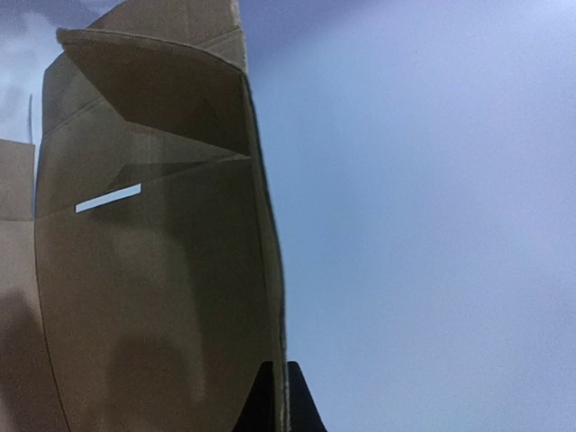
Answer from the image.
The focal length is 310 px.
Looking at this photo, is the surface at (62, 369) or the surface at (460, 56) farther from where the picture was taken? -> the surface at (460, 56)
Looking at this photo, is the surface at (88, 15) or the surface at (73, 145) farther from where the picture was taken? -> the surface at (88, 15)
Looking at this photo, is the surface at (495, 59) or the surface at (28, 192) farther from where the picture was taken? -> the surface at (495, 59)
Find the depth of the surface at (492, 110). I need it in inches. -> 13.6 inches
How far does the surface at (62, 369) sit from the surface at (492, 110)? I need it in inches. -> 21.9 inches
